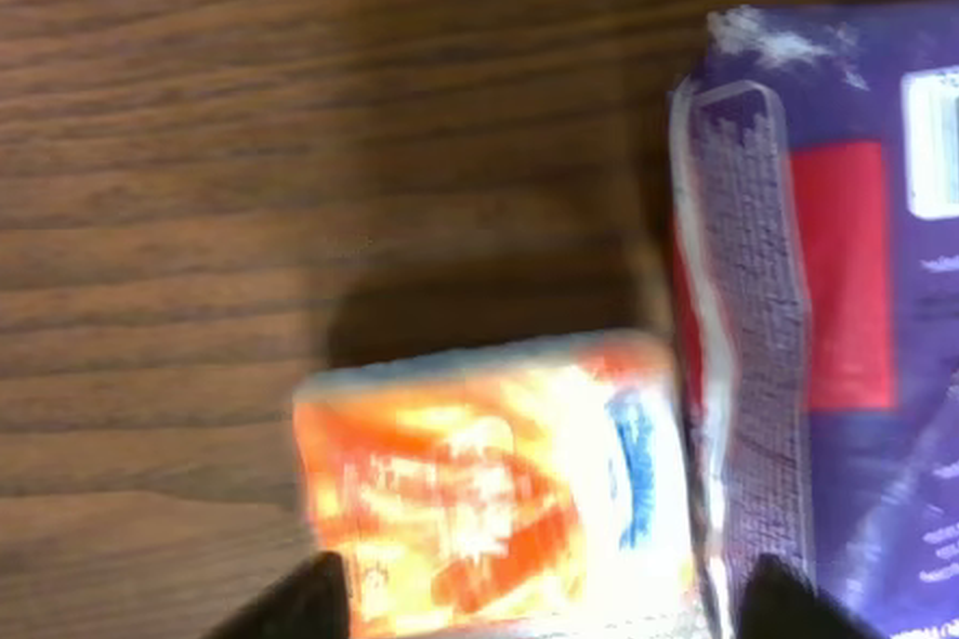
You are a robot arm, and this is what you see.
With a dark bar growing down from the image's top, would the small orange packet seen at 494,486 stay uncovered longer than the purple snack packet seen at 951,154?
yes
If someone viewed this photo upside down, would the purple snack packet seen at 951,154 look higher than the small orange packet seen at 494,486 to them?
no
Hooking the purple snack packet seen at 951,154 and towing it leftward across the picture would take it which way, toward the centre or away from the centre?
toward the centre
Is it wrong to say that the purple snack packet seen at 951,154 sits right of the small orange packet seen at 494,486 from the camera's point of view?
no
